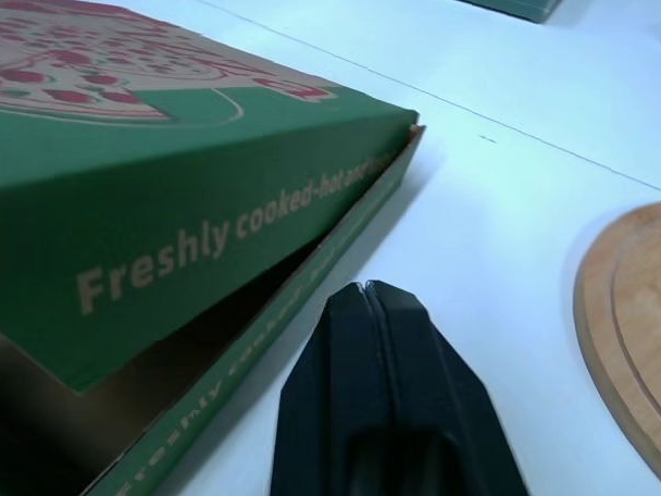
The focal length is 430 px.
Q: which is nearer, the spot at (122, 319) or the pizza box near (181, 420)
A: It's the spot at (122, 319).
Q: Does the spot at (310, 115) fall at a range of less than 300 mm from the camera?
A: yes
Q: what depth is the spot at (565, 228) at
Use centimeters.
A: It's about 22.9 cm away.
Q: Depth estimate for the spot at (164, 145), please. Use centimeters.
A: I'd say 8.1 cm.
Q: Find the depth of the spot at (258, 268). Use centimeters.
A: It's 12.3 cm away.
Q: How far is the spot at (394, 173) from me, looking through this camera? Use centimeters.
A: It's about 21.0 cm away.
